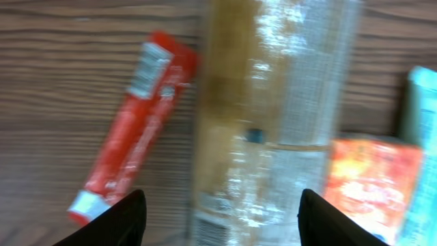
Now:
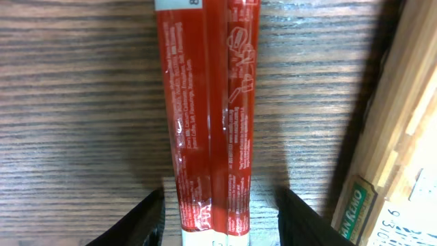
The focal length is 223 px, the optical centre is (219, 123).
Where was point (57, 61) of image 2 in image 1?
[53, 129]
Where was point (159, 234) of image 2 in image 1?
on the gripper
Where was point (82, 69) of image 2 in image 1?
[64, 133]
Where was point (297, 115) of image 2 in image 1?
[167, 162]
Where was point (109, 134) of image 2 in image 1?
[73, 165]
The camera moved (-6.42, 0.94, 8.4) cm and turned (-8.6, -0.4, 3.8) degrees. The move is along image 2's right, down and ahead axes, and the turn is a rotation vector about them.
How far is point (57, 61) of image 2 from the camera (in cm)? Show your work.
In image 1: (53, 129)
Lens distortion: small
Corrected for the turn = (53, 129) rotated by (8.6, 0.4, -3.8) degrees = (54, 106)
Parallax in y = 106 - 61 = 45 px
Pixels from centre = 106 - 123 = -17 px
Depth = (focal length × move down - pixels from centre × move ahead) / parallax = (223 × 0.94 - (-17) × 8.4) / 45 = (209.62 - (-142.8)) / 45 = 352.42 / 45 = 7.8 cm
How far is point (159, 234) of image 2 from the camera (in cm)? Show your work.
In image 1: it moves with the camera, so can't triangulate
Depth by eye ≈ 8.5 cm
